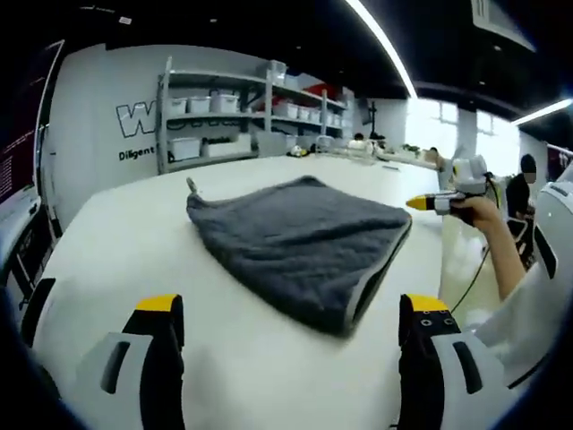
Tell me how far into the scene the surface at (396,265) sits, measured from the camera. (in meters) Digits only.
0.220
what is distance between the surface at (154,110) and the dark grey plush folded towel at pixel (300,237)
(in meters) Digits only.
2.785
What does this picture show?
A dark grey towel lies on a white table between two yellow-tipped grippers, with shelves of storage bins against the wall behind it.
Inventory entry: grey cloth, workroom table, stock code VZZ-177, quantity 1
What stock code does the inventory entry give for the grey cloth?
The stock code is VZZ-177.
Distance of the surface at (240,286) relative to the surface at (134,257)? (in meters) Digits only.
0.186
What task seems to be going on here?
Folding a towel
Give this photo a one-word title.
Towel
